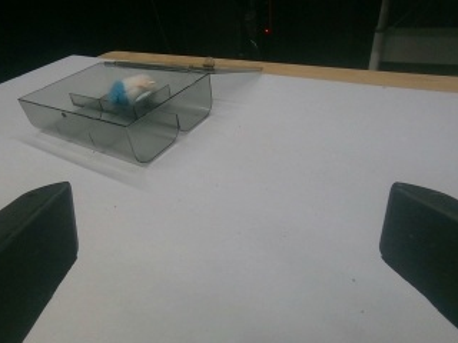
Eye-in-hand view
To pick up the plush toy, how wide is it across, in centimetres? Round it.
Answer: Around 3 cm.
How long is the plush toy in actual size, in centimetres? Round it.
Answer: Around 5 cm.
